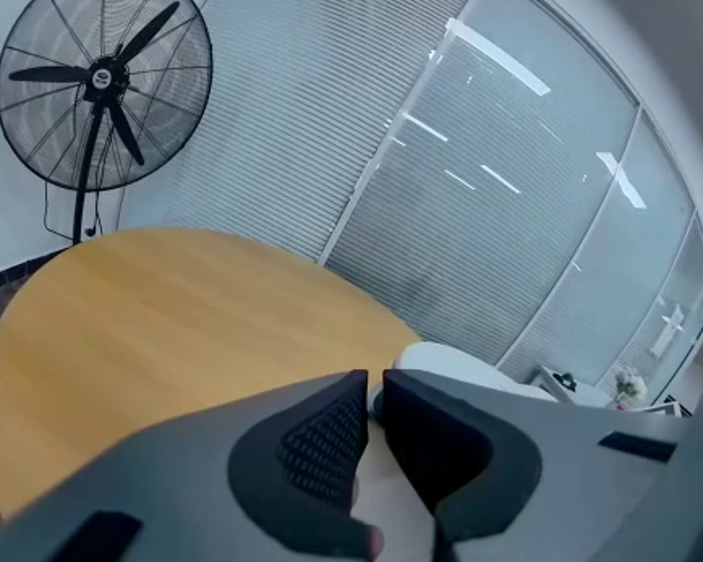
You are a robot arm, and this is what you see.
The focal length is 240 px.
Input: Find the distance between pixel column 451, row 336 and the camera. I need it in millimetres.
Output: ~1123 mm
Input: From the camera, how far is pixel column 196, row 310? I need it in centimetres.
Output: ~42.4 cm
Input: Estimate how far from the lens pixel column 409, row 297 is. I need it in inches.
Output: ~41.3 in
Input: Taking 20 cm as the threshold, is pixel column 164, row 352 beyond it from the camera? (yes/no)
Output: yes
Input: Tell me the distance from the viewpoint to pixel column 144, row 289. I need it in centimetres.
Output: ~38.5 cm
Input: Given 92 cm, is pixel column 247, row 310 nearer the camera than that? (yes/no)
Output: yes
